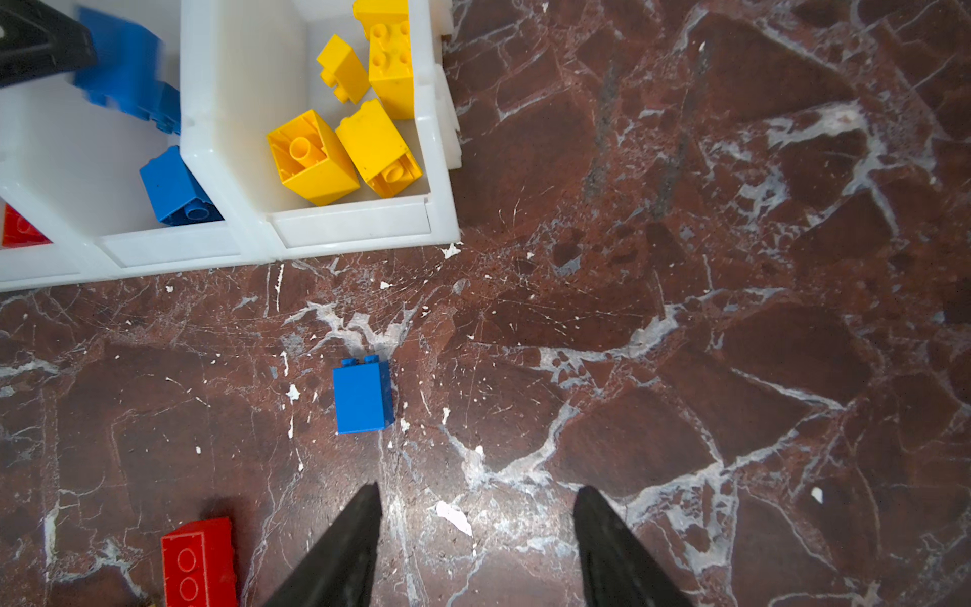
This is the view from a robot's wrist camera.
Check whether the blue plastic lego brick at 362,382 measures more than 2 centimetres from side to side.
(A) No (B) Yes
B
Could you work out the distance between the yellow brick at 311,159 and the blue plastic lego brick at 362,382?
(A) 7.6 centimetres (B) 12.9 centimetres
B
